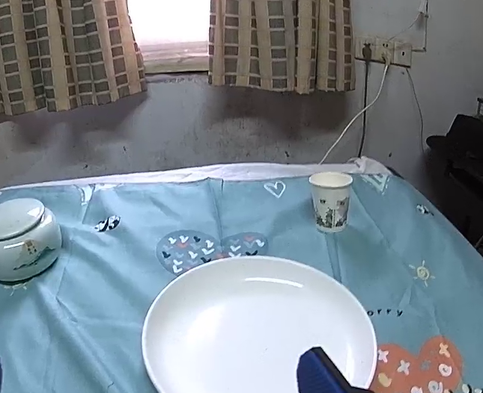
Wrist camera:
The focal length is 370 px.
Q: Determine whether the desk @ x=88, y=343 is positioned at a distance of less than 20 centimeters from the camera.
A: No
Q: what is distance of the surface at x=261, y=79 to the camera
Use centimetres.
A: 103.4
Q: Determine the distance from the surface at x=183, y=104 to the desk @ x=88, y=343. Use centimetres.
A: 90.8
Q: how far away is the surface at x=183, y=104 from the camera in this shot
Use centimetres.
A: 114.7
